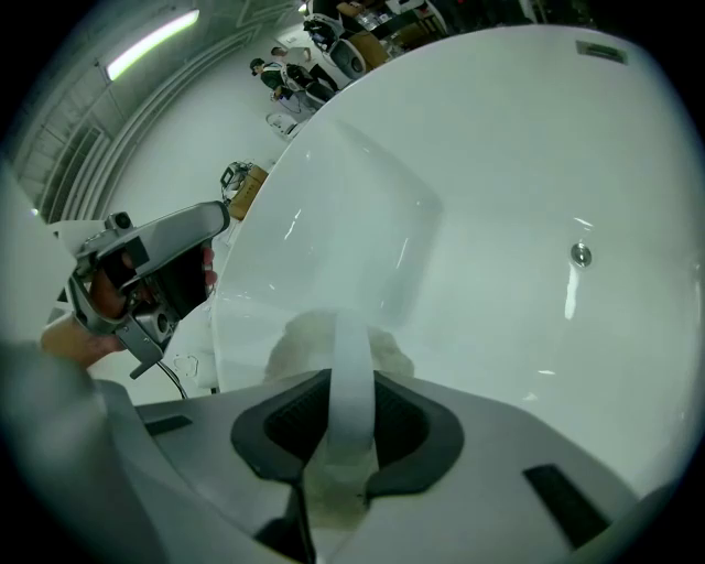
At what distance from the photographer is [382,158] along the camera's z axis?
0.443 m

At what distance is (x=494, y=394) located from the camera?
0.924 feet

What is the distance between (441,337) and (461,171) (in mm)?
473

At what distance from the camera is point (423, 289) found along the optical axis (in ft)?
1.558

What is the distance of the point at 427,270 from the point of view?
481 mm

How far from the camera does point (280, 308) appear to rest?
413mm

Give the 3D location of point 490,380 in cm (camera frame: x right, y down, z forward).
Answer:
(32.4, 21.4, 29.9)

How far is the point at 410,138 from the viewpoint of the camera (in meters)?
0.360

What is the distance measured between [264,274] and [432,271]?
0.470 metres

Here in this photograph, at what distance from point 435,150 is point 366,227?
0.303 metres

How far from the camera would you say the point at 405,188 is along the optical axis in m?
0.489

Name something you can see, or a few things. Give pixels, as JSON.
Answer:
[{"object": "drain", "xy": [579, 256]}, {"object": "cloth", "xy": [295, 339]}]

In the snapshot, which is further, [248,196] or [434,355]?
[248,196]

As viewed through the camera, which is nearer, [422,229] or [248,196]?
[422,229]

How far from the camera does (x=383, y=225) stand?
0.497 metres

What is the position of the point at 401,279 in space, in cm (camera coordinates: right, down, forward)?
(15.0, -3.3, 50.9)

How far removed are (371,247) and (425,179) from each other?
0.291m
